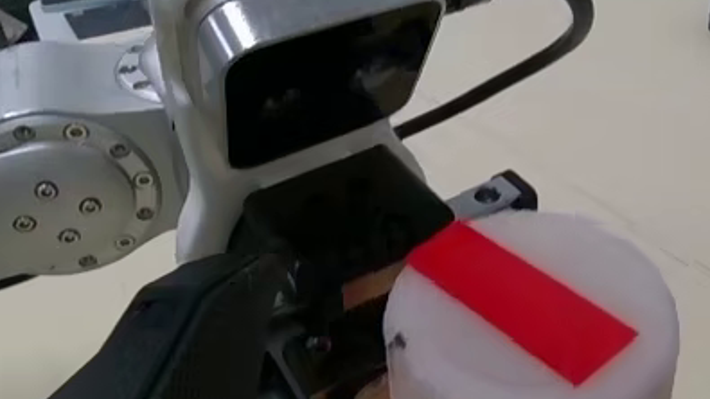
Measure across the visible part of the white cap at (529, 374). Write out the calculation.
Actual size ≈ 3.8 cm
Edges: (390, 374), (673, 374)
Size in pixels = 673 - 390 = 283 px
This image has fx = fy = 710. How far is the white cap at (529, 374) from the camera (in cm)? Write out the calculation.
Depth = focal length × actual size / size in pixels = 710 × 3.8 / 283 = 9.5 cm
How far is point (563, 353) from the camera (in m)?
0.092
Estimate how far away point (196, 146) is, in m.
0.144
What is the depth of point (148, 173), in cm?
20.4
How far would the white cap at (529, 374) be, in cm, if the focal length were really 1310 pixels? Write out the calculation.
Depth = focal length × actual size / size in pixels = 1310 × 3.8 / 283 = 17.6 cm
